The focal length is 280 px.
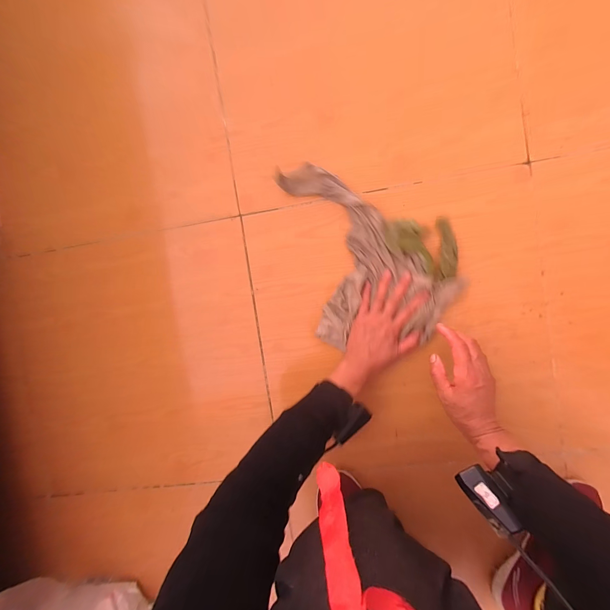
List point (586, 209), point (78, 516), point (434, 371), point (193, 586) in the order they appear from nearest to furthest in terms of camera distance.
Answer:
point (193, 586)
point (434, 371)
point (586, 209)
point (78, 516)

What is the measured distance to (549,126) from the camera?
459 mm

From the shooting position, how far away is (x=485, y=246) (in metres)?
0.476

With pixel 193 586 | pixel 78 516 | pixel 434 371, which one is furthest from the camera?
pixel 78 516

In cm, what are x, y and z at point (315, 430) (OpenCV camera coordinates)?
(1.5, 17.0, 37.5)

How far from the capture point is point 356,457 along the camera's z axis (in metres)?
0.507

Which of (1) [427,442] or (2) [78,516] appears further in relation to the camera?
(2) [78,516]

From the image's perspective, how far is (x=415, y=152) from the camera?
1.554ft

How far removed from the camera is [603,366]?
46.7 centimetres

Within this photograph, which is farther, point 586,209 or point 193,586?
point 586,209

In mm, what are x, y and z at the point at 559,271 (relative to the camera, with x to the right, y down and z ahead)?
(426, -56, 464)

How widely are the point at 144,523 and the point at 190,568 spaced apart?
0.448 m

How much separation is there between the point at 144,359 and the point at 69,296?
0.613ft

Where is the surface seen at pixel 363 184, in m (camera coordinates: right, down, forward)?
(0.104, -0.215, 0.498)

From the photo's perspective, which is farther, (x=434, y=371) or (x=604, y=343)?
(x=604, y=343)

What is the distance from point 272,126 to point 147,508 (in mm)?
801

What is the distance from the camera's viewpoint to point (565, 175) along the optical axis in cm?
45.8

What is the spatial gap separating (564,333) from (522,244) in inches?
6.53

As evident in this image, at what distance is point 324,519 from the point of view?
205 mm

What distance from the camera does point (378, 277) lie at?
487 millimetres

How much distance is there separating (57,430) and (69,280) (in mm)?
315

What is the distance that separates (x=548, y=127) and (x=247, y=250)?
1.799 feet

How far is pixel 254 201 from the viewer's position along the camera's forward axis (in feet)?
1.696
